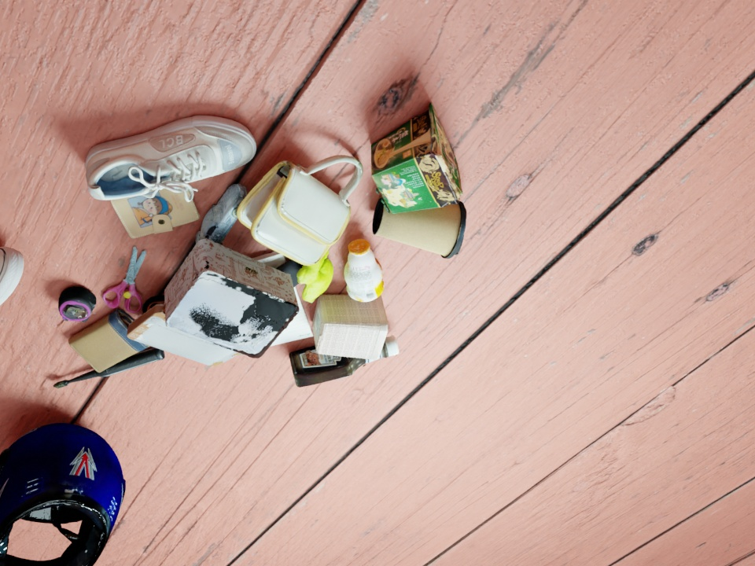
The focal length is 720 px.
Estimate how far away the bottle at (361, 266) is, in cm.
118.3
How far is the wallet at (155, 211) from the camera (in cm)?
108.1
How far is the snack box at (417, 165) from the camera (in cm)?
103.8
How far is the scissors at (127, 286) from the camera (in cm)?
117.2
